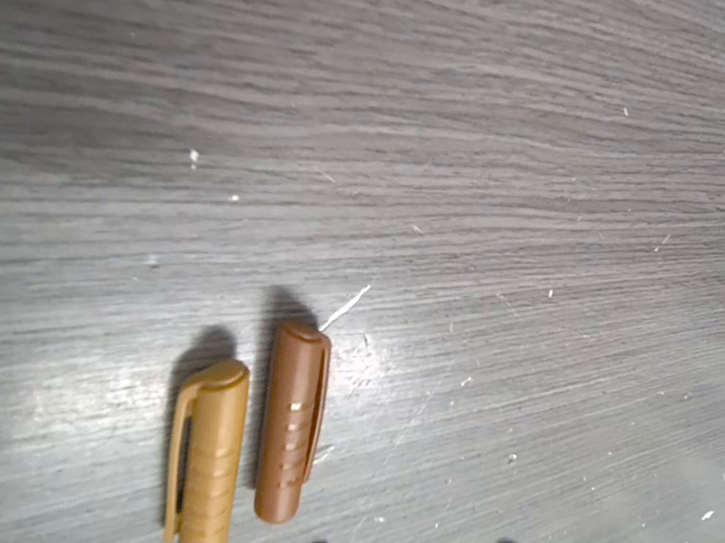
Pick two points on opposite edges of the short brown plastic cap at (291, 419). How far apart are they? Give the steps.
True size ≈ 5.9 cm
Edges: (277, 524), (306, 322)
Apparent size = √((306 − 277)² + (524 − 322)²) = 204 px
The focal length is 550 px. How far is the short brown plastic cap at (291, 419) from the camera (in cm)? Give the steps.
Depth = focal length × true size ÷ apparent size = 550 × 5.9 ÷ 204 = 15.9 cm
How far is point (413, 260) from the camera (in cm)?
16.4
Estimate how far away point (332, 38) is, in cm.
12.8
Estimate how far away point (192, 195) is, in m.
0.125
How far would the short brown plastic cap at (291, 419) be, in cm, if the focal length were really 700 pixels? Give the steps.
Depth = focal length × true size ÷ apparent size = 700 × 5.9 ÷ 204 = 20.2 cm
